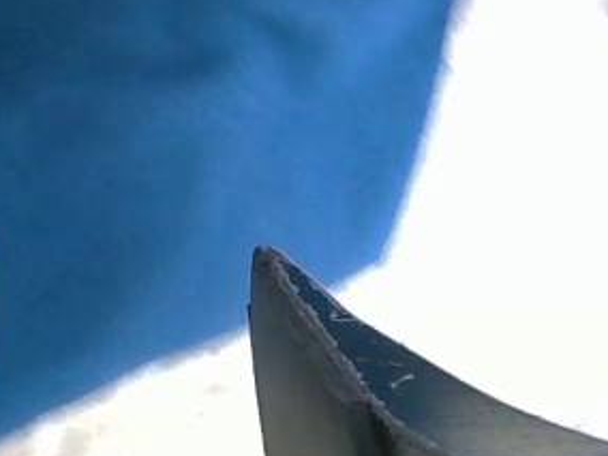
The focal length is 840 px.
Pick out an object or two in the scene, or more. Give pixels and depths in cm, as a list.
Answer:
- blue cloth (133,9): 20.7 cm

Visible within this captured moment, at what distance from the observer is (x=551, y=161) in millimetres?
442

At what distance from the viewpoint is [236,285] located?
0.272m

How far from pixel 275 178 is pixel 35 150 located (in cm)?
8.4

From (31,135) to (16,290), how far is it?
0.042 meters

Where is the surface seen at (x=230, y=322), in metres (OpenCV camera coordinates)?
(-0.025, 0.031, 0.277)

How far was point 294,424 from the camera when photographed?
109mm

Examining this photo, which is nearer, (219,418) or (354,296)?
(219,418)

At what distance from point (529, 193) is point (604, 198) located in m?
0.088

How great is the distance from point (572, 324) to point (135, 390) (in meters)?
0.342

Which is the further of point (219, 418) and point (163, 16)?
point (219, 418)

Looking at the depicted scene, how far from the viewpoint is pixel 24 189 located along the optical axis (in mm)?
207

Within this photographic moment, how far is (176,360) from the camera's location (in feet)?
0.965

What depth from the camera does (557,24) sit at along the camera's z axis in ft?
1.290

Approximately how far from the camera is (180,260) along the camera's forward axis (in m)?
0.247

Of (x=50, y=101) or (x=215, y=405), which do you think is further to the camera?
(x=215, y=405)

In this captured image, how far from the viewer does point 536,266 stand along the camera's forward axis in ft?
1.570

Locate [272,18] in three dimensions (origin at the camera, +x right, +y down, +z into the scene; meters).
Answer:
(-0.009, -0.059, 0.235)
